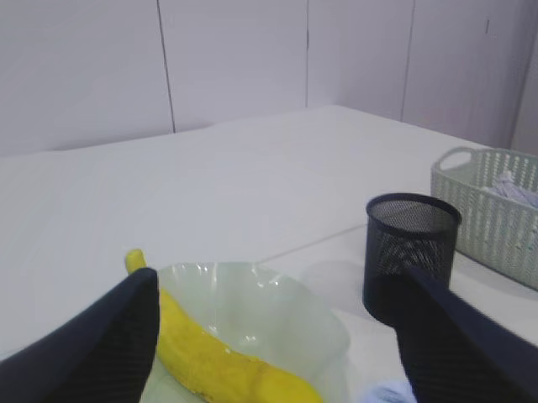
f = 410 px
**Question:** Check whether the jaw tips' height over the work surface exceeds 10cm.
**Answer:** yep

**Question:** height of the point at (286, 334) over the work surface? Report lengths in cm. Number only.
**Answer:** 2.0

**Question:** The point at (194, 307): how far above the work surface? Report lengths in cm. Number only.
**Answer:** 2.2

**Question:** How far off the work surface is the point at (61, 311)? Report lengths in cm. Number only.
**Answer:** 0.0

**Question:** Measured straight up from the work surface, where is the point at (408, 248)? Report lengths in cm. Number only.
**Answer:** 8.6

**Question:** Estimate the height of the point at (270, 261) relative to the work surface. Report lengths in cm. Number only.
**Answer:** 0.0

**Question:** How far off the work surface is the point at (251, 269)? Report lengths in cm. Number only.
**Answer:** 4.8

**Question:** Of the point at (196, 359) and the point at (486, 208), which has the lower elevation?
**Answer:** point at (196, 359)

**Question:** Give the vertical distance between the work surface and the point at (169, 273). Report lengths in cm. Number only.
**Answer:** 4.9

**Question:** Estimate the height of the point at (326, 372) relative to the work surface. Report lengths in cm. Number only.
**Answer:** 4.1

